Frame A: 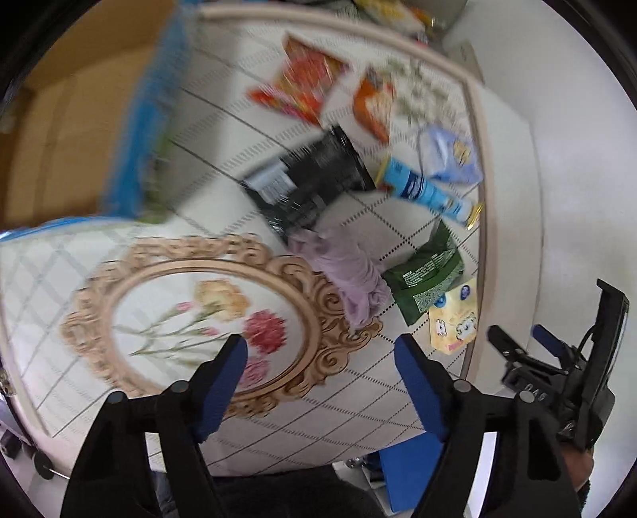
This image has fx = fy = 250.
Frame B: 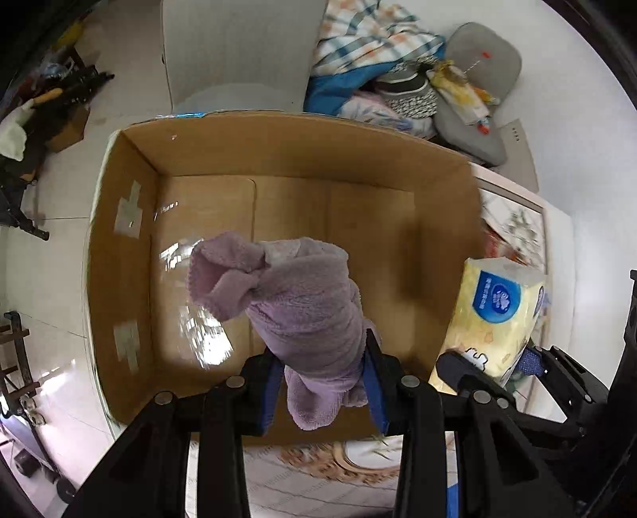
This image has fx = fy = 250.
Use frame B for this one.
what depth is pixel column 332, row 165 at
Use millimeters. 229
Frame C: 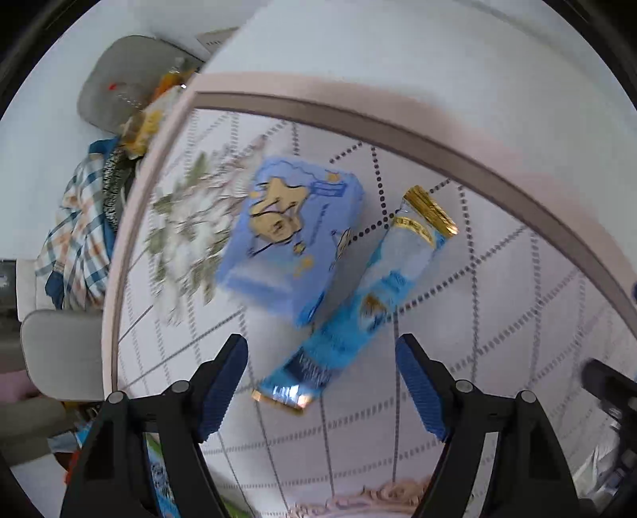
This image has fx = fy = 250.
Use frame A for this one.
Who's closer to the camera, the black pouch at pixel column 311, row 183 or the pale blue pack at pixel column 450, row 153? black pouch
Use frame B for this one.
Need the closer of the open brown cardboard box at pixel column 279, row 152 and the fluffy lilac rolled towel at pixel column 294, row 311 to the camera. fluffy lilac rolled towel
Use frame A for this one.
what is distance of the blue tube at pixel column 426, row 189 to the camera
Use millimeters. 252
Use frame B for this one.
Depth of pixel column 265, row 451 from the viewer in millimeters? 247
